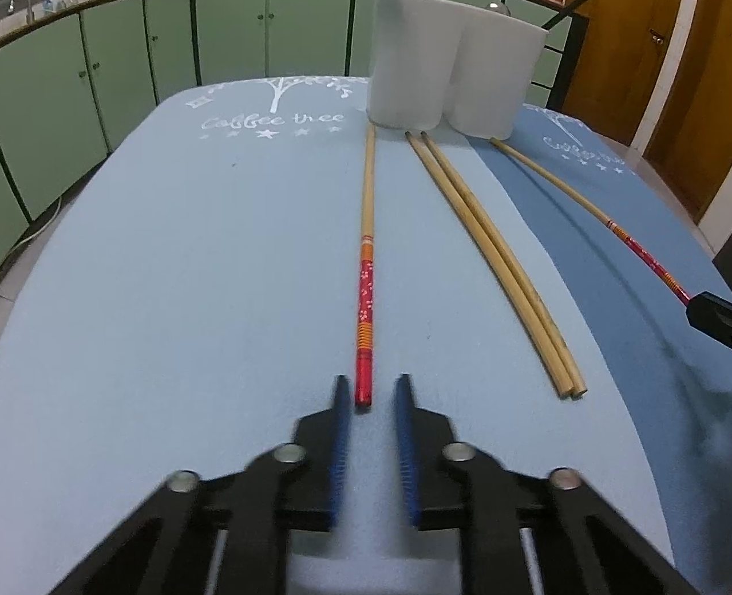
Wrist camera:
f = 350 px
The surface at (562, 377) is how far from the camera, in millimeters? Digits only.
132
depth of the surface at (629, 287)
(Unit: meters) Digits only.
0.182
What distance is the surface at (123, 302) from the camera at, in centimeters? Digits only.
14.4
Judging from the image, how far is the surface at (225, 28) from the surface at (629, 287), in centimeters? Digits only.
215.9
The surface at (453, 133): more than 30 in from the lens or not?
nope
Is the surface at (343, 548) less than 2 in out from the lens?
nope
